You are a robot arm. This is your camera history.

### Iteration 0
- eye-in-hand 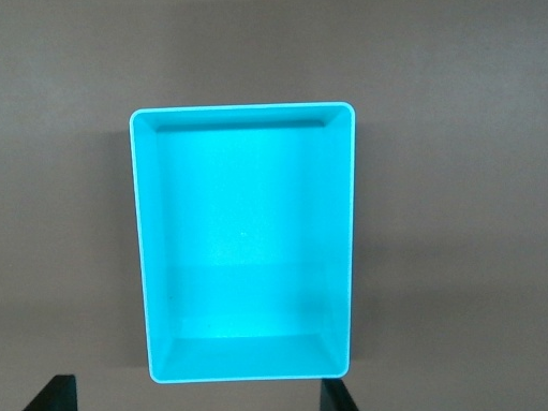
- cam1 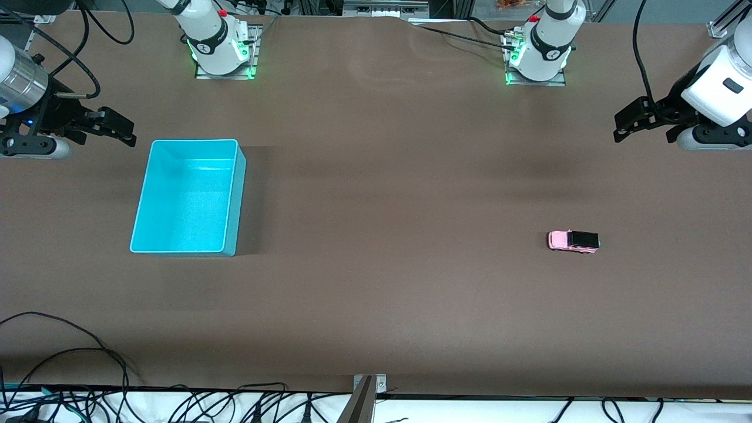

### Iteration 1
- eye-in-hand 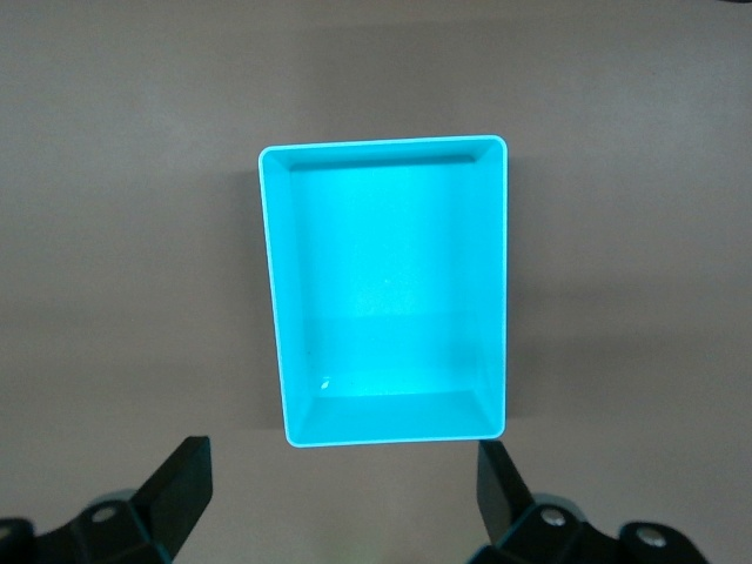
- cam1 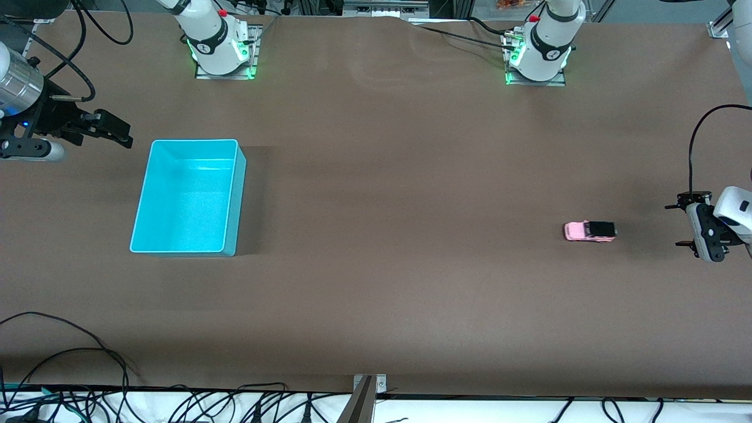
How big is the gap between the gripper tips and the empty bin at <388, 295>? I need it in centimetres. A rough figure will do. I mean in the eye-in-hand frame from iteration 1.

About 40 cm from the empty bin at <388, 295>.

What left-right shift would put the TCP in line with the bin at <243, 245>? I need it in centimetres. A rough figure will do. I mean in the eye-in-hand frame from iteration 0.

Estimate: 3 cm to the right.

